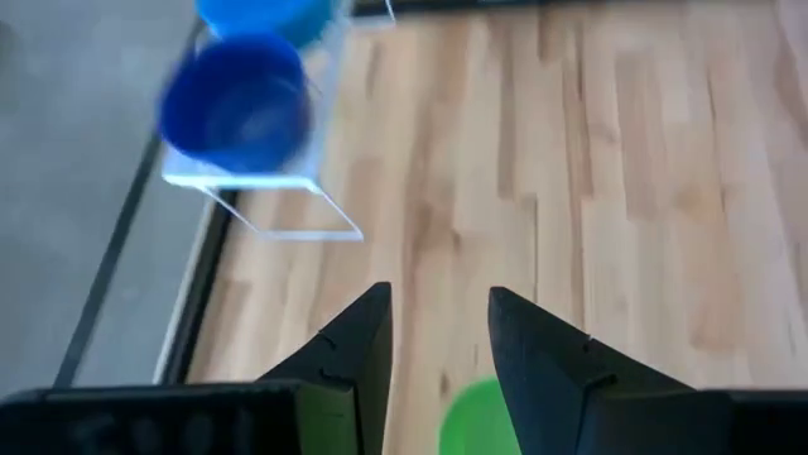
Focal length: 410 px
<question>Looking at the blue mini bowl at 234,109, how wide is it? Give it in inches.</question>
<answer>~4.5in</answer>
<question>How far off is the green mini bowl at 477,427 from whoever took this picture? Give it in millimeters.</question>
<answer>~359mm</answer>
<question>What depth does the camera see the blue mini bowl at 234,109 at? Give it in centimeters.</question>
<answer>~35.1cm</answer>
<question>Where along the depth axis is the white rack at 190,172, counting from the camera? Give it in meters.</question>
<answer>~0.338m</answer>
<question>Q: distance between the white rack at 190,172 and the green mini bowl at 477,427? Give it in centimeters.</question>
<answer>~33.0cm</answer>
